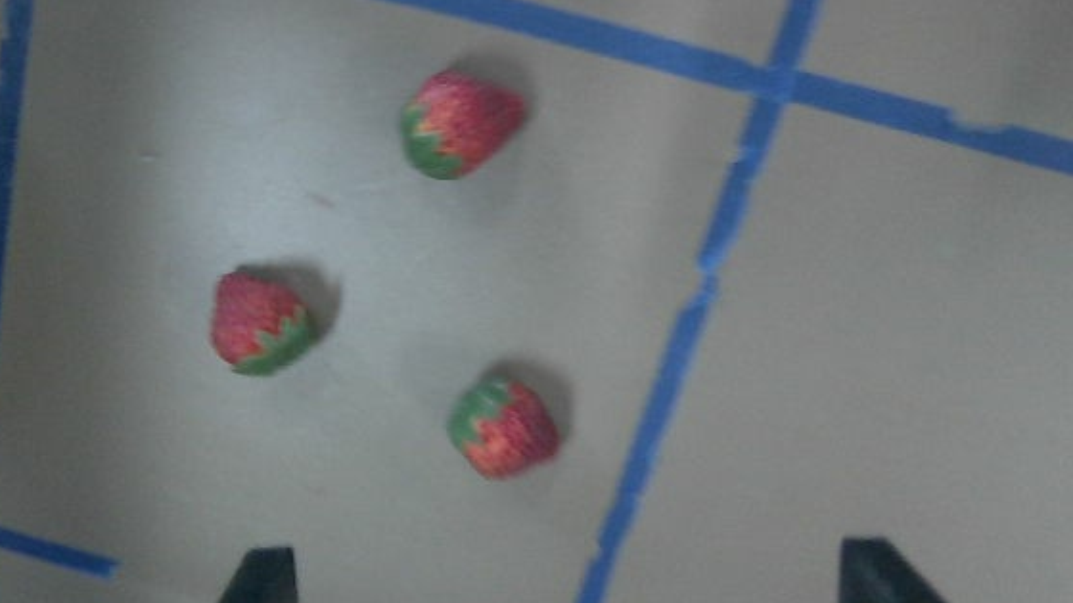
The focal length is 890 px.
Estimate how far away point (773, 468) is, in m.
0.304
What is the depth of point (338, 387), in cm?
31.1
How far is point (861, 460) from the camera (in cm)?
30.0
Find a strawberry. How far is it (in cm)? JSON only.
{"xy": [460, 117], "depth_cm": 25.5}
